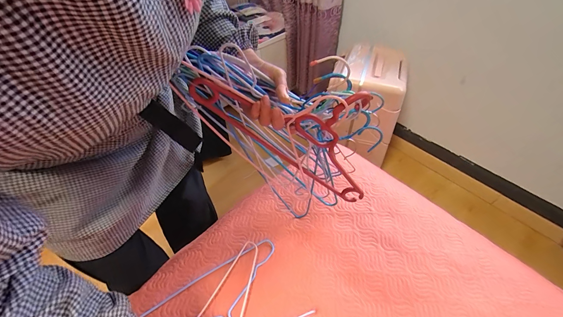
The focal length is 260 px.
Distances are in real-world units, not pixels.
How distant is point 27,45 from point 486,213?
1590 millimetres

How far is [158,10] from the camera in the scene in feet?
0.755

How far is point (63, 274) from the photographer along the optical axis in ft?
1.004

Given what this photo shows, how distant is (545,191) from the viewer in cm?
99.3

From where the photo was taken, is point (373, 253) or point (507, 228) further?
point (507, 228)

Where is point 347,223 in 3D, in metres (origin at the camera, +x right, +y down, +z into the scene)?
(0.154, 0.151, 0.610)

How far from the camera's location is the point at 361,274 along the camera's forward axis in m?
0.534

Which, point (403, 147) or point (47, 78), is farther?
point (403, 147)

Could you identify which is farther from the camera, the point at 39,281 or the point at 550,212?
the point at 550,212

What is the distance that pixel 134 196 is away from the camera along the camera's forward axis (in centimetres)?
50.4

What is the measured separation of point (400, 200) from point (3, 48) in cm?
69.1

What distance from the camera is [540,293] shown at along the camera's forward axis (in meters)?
0.503

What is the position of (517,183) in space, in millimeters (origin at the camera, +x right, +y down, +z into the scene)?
(974, 102, 1069)

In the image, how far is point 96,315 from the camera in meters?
0.315

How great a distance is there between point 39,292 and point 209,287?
0.951 ft

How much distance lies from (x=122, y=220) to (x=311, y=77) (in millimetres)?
1306

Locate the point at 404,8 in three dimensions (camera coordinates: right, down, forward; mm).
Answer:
(593, -724, 1244)

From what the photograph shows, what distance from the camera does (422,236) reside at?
578mm

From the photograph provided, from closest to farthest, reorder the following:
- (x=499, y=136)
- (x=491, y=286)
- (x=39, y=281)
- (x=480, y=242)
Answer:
(x=39, y=281)
(x=491, y=286)
(x=480, y=242)
(x=499, y=136)

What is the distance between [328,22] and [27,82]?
4.459 ft

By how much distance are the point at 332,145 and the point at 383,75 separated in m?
0.757

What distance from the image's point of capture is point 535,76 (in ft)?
2.367

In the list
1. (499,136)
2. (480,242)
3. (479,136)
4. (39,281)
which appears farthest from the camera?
(479,136)
